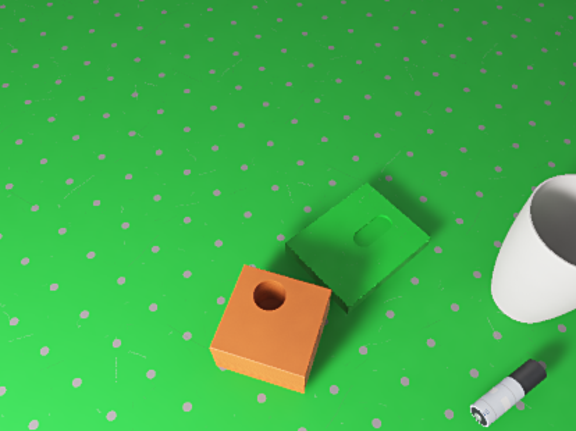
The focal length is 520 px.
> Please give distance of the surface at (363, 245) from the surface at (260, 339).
about 13.8 centimeters
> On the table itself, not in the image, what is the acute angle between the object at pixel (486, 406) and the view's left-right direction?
about 33 degrees
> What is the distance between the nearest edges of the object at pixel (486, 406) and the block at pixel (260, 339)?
about 12.6 centimeters
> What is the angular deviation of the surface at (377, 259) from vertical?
about 90 degrees
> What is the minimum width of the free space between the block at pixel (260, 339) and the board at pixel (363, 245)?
about 1.1 centimeters
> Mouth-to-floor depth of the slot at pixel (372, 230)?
about 0.3 centimeters
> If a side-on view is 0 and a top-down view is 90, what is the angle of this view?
about 57 degrees
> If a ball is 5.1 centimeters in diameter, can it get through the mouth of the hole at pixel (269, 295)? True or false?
false
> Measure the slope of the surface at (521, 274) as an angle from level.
about 87 degrees
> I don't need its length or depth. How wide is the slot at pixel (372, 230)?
about 1.8 centimeters
